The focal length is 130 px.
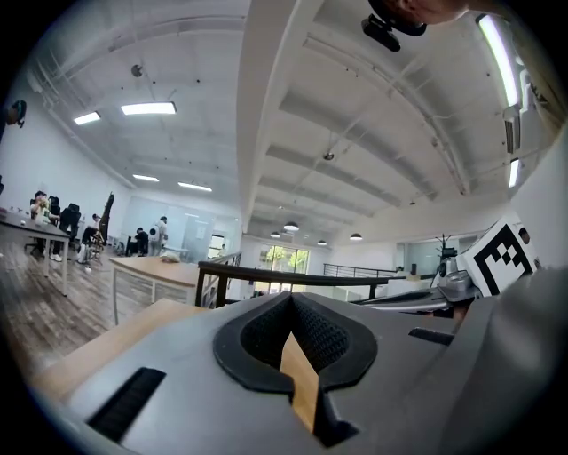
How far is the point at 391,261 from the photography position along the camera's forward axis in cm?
462.5

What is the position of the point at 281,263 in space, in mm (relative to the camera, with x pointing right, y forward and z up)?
(-209, 6113, -1717)

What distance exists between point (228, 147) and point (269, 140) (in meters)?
1.213

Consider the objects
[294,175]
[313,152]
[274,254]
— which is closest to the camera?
[313,152]

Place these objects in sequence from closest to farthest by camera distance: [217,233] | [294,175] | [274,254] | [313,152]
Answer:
1. [313,152]
2. [294,175]
3. [217,233]
4. [274,254]

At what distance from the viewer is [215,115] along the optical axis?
2.175 metres

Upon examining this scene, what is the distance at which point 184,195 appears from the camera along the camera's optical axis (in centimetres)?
466.6

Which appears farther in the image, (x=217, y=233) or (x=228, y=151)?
(x=217, y=233)

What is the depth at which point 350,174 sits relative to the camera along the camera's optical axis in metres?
3.710

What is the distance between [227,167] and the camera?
161.04 inches

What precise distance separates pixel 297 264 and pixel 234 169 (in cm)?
485.8

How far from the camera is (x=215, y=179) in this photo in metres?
4.967

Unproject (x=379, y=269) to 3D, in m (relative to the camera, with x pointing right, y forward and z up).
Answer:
(4.032, 4.988, -1.866)

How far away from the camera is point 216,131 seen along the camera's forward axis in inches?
103.28

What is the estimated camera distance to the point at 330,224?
22.434ft

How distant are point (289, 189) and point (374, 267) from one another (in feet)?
16.249

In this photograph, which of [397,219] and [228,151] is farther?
[397,219]

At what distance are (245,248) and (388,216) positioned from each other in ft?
21.724

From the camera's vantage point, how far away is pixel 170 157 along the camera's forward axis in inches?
137.47

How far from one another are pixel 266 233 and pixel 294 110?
5.200 m

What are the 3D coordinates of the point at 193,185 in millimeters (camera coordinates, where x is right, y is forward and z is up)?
(-3095, 3831, 1377)

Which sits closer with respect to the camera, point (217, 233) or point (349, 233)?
point (217, 233)

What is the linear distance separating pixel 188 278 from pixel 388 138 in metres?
3.999
